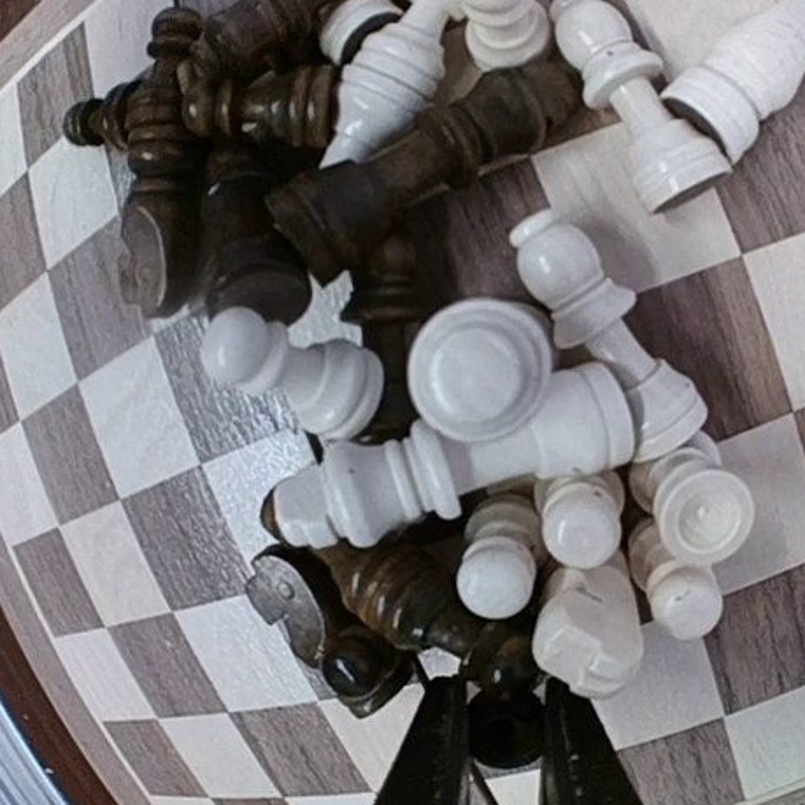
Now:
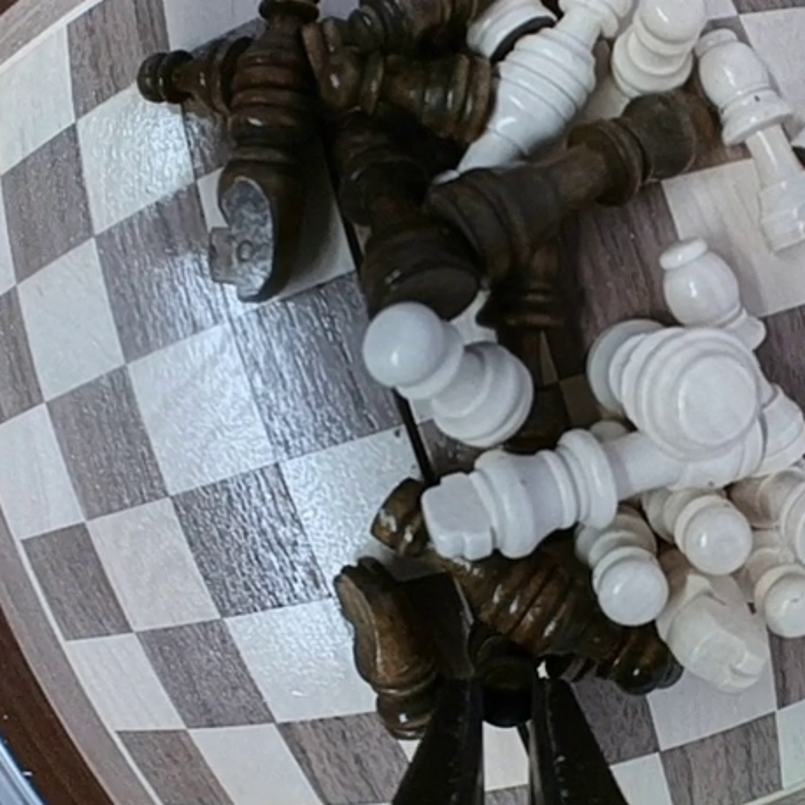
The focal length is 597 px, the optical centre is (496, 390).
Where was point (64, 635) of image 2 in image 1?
[52, 632]
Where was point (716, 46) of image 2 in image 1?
[568, 7]
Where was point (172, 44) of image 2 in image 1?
[96, 92]
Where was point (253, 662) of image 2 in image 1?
[202, 652]
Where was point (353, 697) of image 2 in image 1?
[290, 687]
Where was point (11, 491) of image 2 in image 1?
[1, 503]
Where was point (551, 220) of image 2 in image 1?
[374, 211]
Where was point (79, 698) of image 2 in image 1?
[70, 691]
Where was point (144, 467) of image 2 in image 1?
[99, 474]
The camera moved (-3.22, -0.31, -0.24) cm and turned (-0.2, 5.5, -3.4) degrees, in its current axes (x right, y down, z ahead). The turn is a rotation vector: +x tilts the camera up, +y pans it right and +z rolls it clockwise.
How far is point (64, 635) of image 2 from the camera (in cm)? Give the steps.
Match in image 1: (52, 632)
Lens distortion: too large to triangulate
Depth by eye ≈ 12.5 cm
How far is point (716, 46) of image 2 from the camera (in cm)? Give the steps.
Match in image 1: (568, 7)
Lens distortion: too large to triangulate
Depth by eye ≈ 9.0 cm
